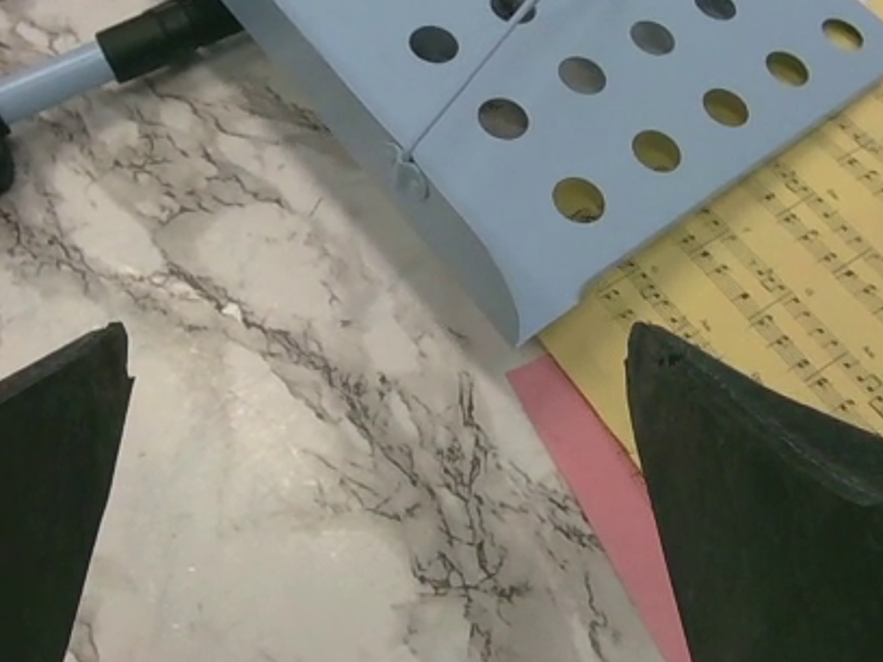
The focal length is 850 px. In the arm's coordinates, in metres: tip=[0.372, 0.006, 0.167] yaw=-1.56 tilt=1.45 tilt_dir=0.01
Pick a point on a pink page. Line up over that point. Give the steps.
Pink page: at (600, 470)
Spot straight below the gripper: (399, 557)
Error right in the picture ≈ 0.069 m
Error up in the picture ≈ 0.026 m
Picture right, in the arm's axes = (cos(yaw), sin(yaw)) = (cos(-1.56), sin(-1.56)) = (0.011, -1.000)
Picture up, in the arm's axes = (-sin(yaw), cos(yaw)) = (1.000, 0.011)
Move = error right * picture right + error up * picture up = 0.069 * (0.011, -1.000) + 0.026 * (1.000, 0.011) = (0.027, -0.069) m
Goal = tip + move = (0.372, 0.006) + (0.027, -0.069) = (0.399, -0.063) m
Distance to move = sqrt(0.027^2 + (-0.069)^2) = 0.074 m
Lined up before the move (within 0.02 m)? 0.074 >= 0.02, so no
